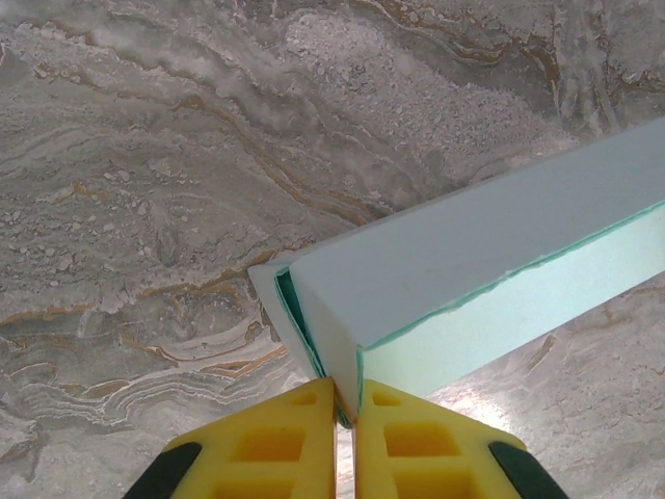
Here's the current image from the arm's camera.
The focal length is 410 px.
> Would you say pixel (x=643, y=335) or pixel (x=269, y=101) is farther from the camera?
Pixel (x=643, y=335)
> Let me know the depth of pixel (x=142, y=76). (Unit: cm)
18.6 cm
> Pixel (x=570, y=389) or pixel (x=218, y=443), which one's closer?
Pixel (x=218, y=443)
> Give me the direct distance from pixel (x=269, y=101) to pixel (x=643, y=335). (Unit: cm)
26.0 cm
